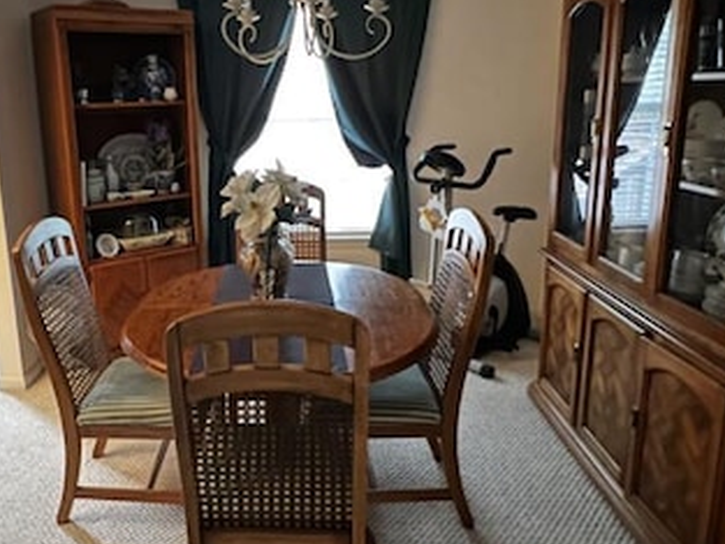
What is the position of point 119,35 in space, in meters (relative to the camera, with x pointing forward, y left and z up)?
(3.37, 1.41, 1.36)

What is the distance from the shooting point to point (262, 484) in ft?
4.83

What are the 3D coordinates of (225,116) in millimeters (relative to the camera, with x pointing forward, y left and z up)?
(3646, 842, 942)

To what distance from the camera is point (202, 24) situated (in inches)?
138

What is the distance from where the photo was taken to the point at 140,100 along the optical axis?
130 inches

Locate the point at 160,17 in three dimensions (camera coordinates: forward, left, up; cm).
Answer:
(313, 108, 136)

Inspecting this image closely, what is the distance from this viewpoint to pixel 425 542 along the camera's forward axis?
2.16m

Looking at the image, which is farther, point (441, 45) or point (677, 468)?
point (441, 45)

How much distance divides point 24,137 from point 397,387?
229 cm

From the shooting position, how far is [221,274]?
8.33ft

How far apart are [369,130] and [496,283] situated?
114cm

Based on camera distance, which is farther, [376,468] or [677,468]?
[376,468]

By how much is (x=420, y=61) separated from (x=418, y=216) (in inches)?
36.0

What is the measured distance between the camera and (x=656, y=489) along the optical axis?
2112 millimetres

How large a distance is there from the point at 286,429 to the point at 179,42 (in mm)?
2660

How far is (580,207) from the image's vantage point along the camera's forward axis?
8.72 ft

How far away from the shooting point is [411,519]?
2.27 meters

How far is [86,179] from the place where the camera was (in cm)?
318

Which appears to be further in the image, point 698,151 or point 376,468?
point 376,468

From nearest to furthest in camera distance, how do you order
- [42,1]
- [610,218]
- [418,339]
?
[418,339] → [610,218] → [42,1]

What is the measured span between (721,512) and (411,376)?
899 millimetres

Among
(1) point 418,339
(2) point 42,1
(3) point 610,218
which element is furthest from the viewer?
(2) point 42,1

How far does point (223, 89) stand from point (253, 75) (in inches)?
7.8
